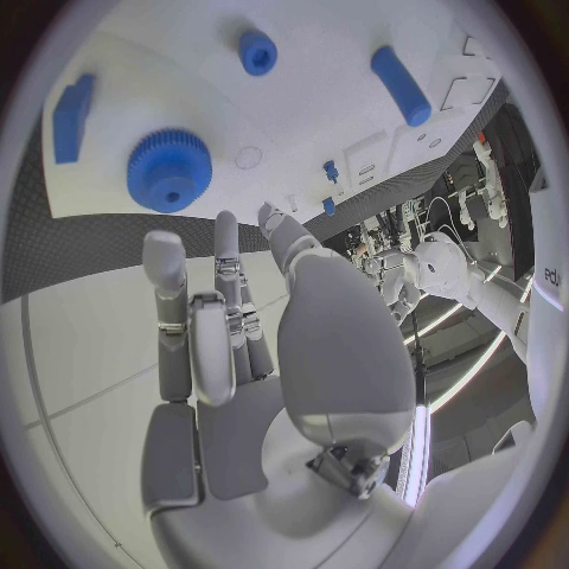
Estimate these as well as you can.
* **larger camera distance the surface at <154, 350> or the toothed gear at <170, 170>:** The surface at <154, 350>.
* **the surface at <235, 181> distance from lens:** 0.14m.
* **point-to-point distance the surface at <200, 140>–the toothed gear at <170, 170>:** 0.03m.
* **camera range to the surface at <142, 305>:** 0.91m.
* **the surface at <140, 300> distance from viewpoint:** 0.91m.
